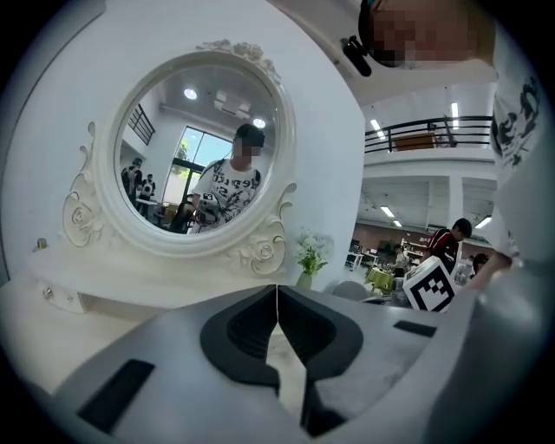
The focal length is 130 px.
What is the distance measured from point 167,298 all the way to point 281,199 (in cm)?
37.9

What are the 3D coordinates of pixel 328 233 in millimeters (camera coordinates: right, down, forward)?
(250, 59, 620)

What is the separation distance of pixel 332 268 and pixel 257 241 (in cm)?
56.9

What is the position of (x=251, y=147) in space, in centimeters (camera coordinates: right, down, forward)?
(-7.9, -22.3, 36.0)

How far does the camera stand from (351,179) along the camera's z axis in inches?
27.96

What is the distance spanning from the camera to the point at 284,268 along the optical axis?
1.480 ft

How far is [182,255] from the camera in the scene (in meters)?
0.271

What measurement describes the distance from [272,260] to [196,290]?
0.234 metres

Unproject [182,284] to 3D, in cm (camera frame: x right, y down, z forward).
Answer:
(-23.4, 15.4, 26.5)

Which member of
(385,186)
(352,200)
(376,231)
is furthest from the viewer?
(376,231)

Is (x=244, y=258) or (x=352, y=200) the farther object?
(x=352, y=200)

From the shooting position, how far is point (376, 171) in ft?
7.375

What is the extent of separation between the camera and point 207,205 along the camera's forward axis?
321 millimetres

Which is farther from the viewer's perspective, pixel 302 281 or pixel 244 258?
pixel 302 281

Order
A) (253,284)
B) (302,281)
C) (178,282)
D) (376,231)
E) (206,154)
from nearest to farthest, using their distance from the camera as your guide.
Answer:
(178,282), (206,154), (253,284), (302,281), (376,231)

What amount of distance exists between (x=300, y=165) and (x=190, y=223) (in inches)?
15.73

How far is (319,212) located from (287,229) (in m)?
0.190

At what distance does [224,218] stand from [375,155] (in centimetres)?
324.3

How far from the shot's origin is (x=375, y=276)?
112.77 inches

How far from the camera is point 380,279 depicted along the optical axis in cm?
272.2

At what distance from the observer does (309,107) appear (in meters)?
0.437

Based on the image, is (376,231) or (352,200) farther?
(376,231)

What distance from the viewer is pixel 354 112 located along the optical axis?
69.5 centimetres
